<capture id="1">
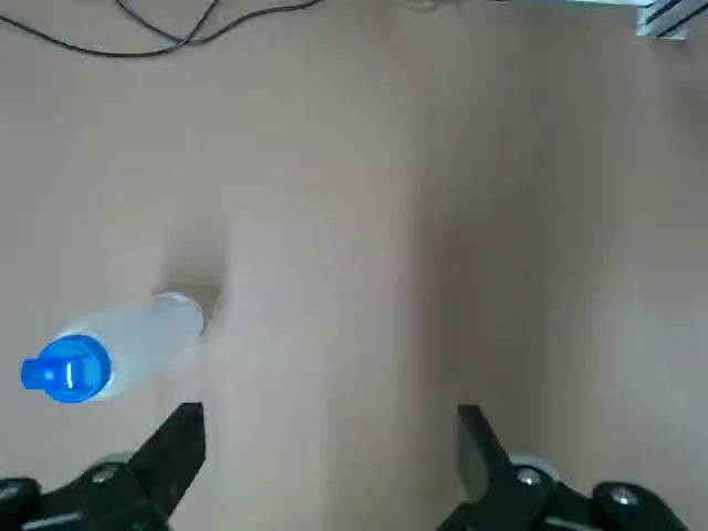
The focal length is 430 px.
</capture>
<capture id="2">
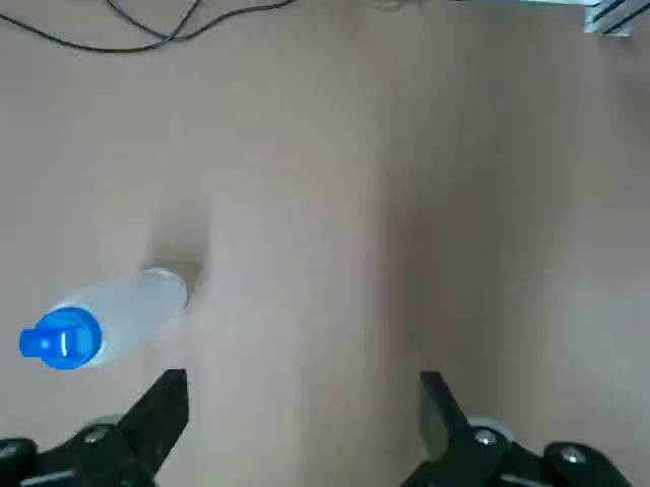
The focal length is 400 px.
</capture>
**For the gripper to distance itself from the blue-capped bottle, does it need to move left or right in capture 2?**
right

